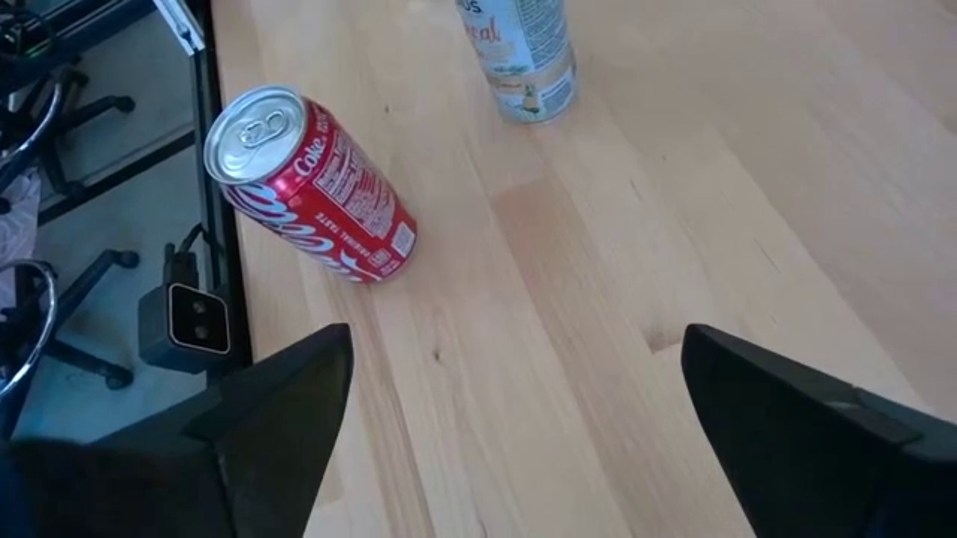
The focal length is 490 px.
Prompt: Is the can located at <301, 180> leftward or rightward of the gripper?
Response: Going by the photo, left.

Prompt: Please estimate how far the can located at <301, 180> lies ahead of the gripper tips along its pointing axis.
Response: 0.126 meters forward.

